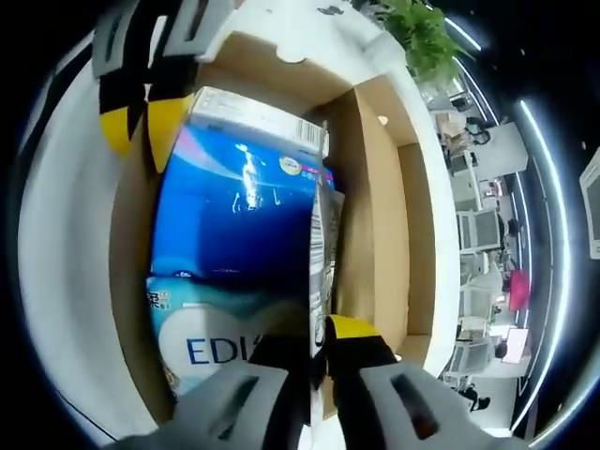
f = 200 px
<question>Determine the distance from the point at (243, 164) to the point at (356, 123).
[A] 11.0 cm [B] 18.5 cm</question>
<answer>A</answer>
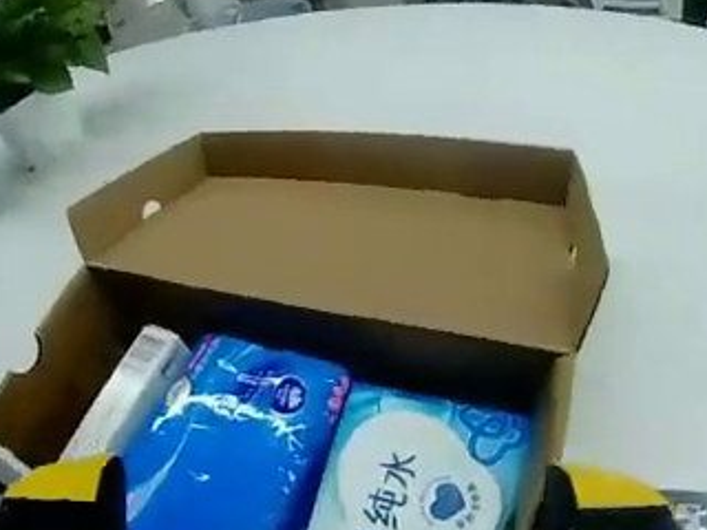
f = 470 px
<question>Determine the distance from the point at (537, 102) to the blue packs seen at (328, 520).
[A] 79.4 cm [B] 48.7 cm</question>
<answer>B</answer>
